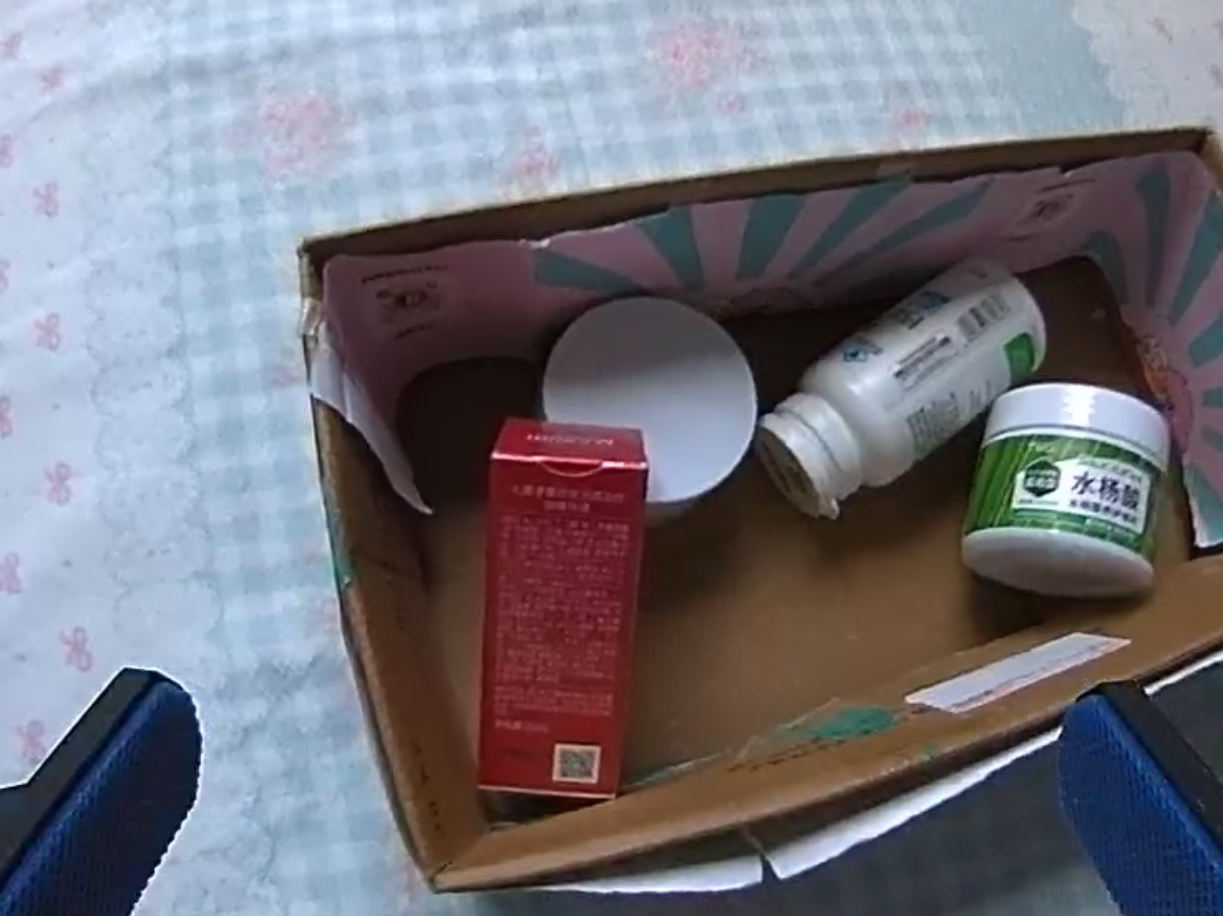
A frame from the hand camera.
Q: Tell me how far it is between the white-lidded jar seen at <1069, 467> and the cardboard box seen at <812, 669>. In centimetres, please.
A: 10.9
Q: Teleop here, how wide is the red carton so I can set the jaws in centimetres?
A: 3.9
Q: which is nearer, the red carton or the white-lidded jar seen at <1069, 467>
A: red carton
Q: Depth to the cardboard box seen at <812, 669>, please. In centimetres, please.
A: 33.4
